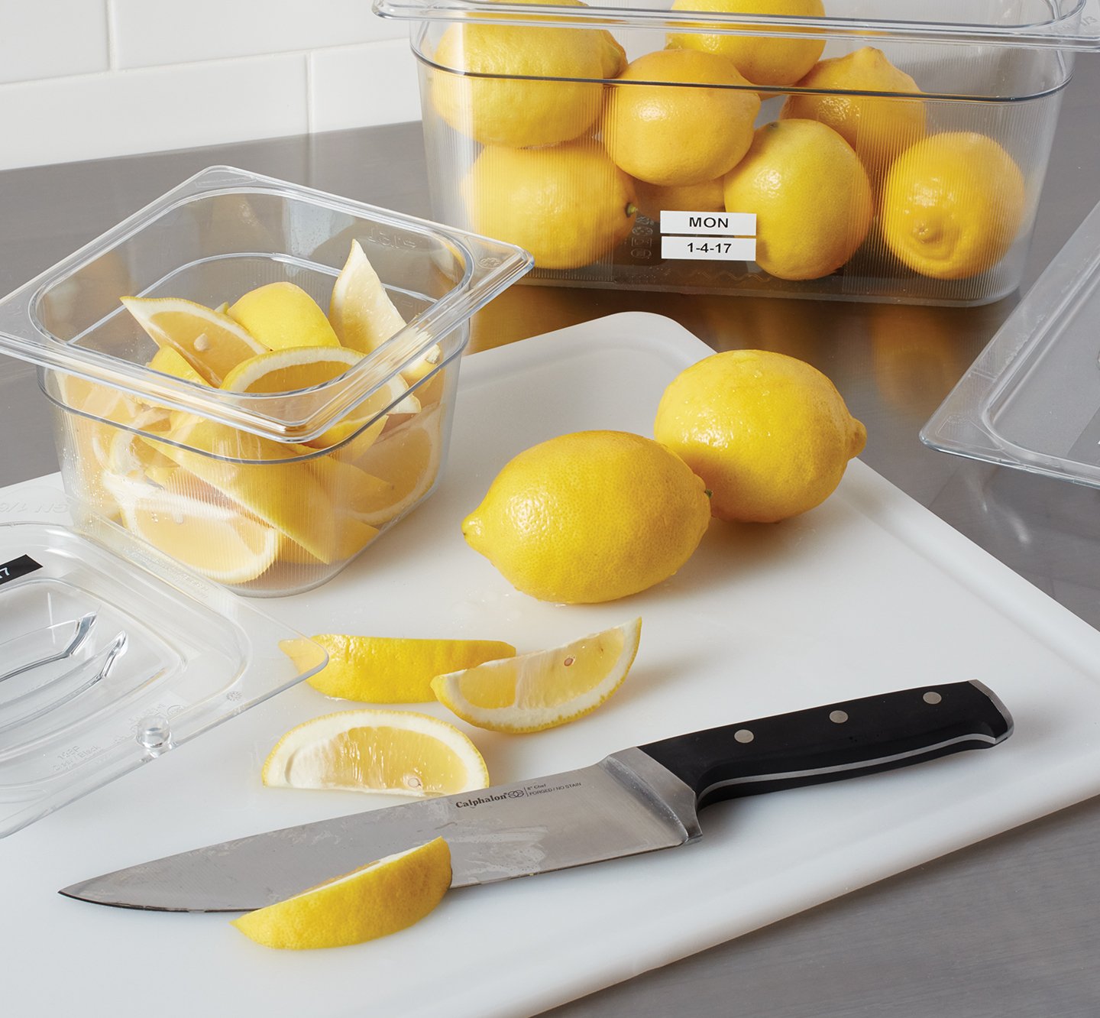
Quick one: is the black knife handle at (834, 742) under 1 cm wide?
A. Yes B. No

B. No

